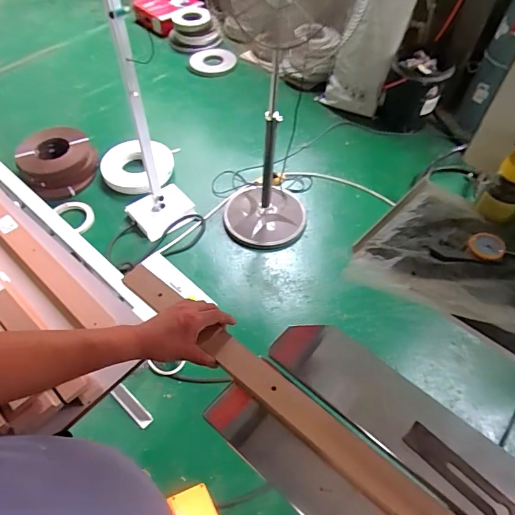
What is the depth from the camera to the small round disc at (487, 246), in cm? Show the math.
Edges: (467, 246), (505, 246)
Actual size across the view ≈ 5.1 cm
Size in the image = 505 - 467 = 38 px
Focal length ≈ 390 px
Depth = focal length * actual size / size in the image = 390 * 5.1 / 38 = 52.3 cm
